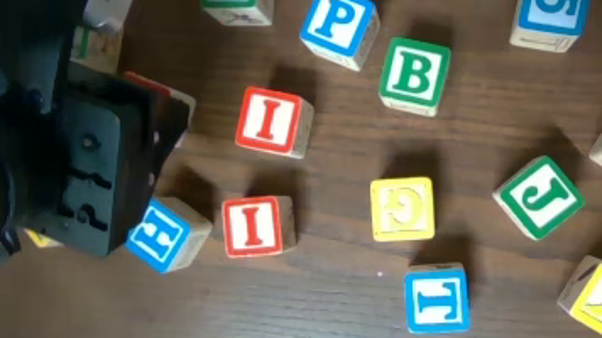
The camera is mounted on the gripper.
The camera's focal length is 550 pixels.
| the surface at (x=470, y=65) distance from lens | 11.4 inches |
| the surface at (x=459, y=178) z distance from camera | 11.3 inches |
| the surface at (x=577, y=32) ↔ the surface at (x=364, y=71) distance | 4.3 inches |
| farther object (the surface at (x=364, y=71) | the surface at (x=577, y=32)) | the surface at (x=364, y=71) |
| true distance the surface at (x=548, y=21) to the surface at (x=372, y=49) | 3.6 inches |
